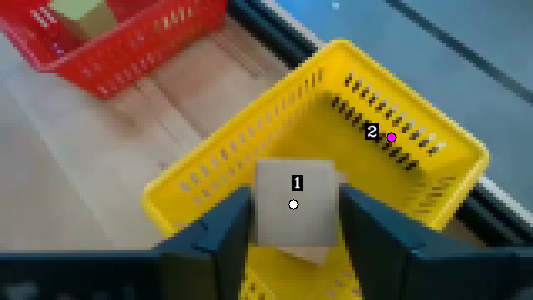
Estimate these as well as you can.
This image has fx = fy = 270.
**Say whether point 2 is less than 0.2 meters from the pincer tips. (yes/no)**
Yes.

